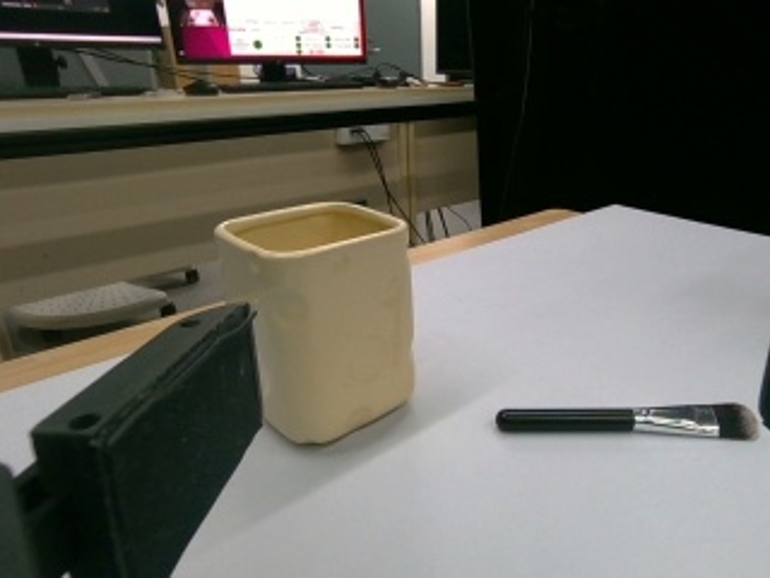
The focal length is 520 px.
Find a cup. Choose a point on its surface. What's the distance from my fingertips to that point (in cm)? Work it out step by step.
Where the fingertips would meet: pixel (497, 322), depth ≈ 11.4 cm
Cup: pixel (318, 316), depth ≈ 24.3 cm
Ahead = object depth - fingertip depth = 24.3 - 11.4 = 12.9 cm
Right of the fingertips ≈ -7.2 cm
Down from the fingertips ≈ 0.6 cm
Total distance = √(ahead² + right² + down²) = √(12.9² + (-7.2)² + 0.6²) = 14.8 cm
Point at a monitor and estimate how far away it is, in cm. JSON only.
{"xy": [268, 27], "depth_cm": 168.6}
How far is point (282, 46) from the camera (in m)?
1.729
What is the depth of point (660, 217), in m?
0.681
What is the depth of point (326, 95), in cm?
145.8
